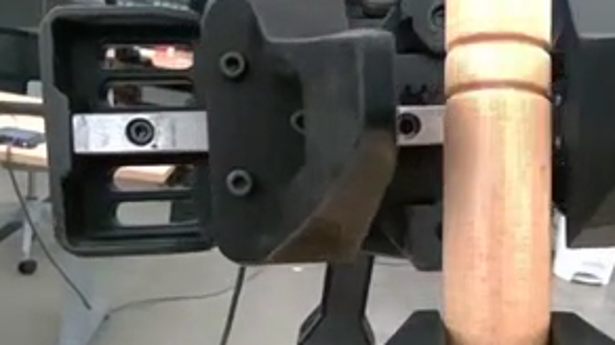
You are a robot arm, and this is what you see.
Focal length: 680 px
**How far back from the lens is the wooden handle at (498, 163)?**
93 millimeters

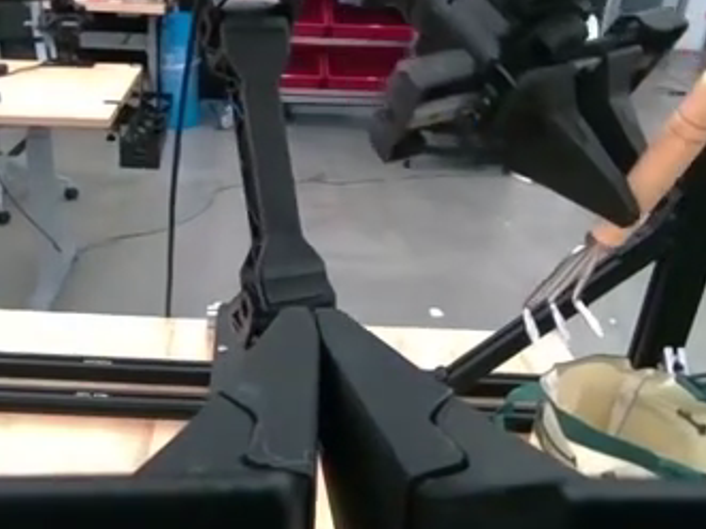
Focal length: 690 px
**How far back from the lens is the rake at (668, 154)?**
314 millimeters

